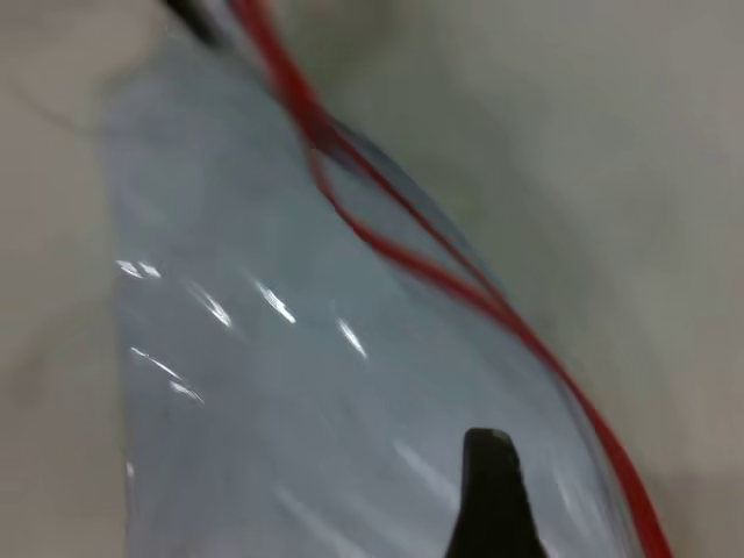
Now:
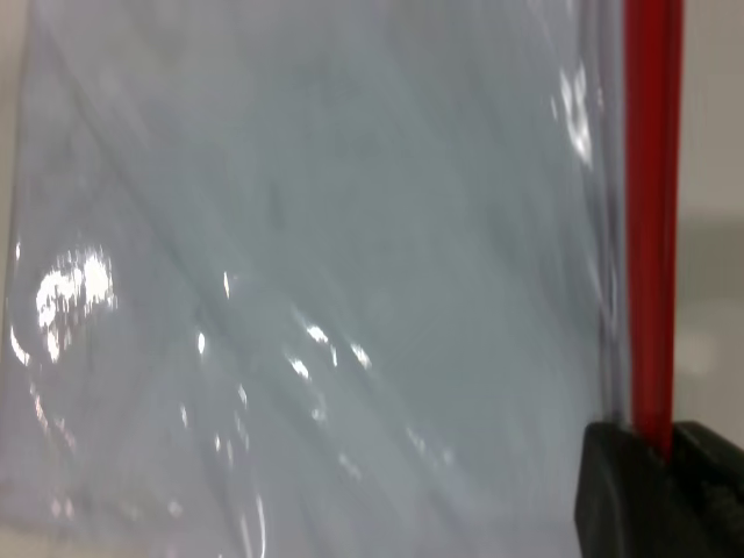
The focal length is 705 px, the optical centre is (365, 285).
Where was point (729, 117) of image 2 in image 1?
[581, 328]
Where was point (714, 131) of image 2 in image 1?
[573, 336]
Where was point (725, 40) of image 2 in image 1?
[576, 282]
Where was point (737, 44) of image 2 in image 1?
[583, 285]
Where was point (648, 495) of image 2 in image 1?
on the gripper
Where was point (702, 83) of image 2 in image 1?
[564, 307]
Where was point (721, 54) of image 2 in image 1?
[574, 290]
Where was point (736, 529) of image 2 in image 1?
on the gripper
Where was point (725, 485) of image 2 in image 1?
on the gripper
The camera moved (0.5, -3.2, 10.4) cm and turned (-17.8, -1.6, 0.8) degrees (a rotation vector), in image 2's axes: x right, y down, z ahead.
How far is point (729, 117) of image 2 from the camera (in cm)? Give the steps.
In image 1: (581, 328)
Lens distortion: small
With the camera's turn undone = (581, 328) rotated by (17.8, 1.6, -0.8) degrees = (609, 101)
Shift in x = 609 − 729 = -120 px
Pixels from centre = 609 − 365 = 244 px
Depth = (focal length × move right − pixels from centre × move ahead) ÷ shift = (705 × 0.5 − 244 × 10.4) ÷ (-120) = (352.5 − 2537.6) ÷ (-120) = -2185.1 ÷ (-120) = 18.2 cm
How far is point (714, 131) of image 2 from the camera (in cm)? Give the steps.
In image 1: (573, 336)
Lens distortion: small
With the camera's turn undone = (573, 336) rotated by (17.8, 1.6, -0.8) degrees = (600, 110)
Shift in x = 600 − 714 = -114 px
Pixels from centre = 600 − 365 = 235 px
Depth = (focal length × move right − pixels from centre × move ahead) ÷ shift = (705 × 0.5 − 235 × 10.4) ÷ (-114) = (352.5 − 2444) ÷ (-114) = -2091.5 ÷ (-114) = 18.3 cm
